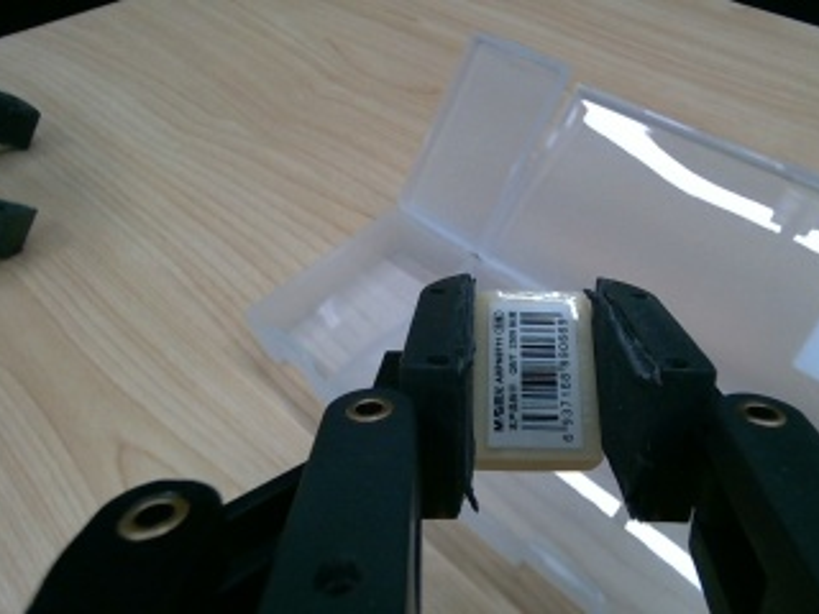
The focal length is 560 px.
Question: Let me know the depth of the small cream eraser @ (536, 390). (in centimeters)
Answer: It's 9.4 cm away.

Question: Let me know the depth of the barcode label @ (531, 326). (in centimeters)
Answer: It's 10.0 cm away.

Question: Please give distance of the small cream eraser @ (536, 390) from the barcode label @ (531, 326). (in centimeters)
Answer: Close to 1.2 cm.

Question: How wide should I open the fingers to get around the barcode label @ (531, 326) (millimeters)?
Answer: Somewhere near 15 mm.

